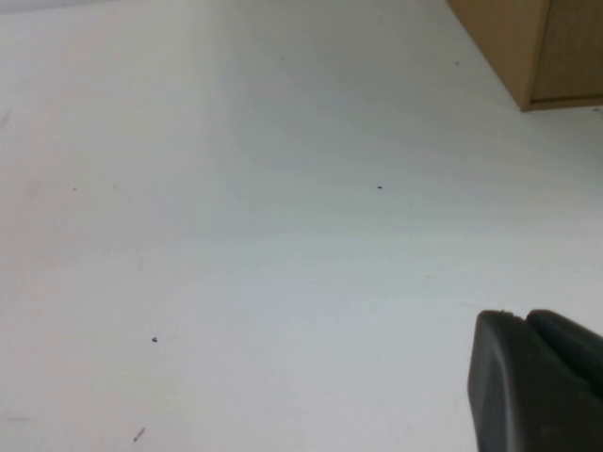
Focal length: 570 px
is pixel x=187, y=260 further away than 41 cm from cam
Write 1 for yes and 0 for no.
0
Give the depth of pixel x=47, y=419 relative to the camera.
Approximately 25.0 cm.
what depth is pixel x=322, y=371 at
Approximately 25.3 cm.
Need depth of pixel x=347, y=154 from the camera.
Approximately 35.8 cm.
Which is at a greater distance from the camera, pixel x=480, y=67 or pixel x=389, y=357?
Pixel x=480, y=67.
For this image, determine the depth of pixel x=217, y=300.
Approximately 28.7 cm.
